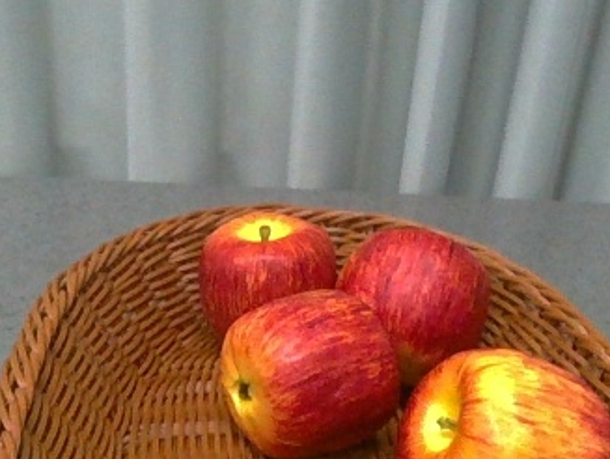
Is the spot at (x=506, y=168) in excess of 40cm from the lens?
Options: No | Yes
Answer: Yes
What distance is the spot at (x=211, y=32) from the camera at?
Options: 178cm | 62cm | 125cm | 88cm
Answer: 62cm
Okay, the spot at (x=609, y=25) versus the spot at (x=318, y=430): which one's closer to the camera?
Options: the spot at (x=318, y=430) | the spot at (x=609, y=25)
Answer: the spot at (x=318, y=430)
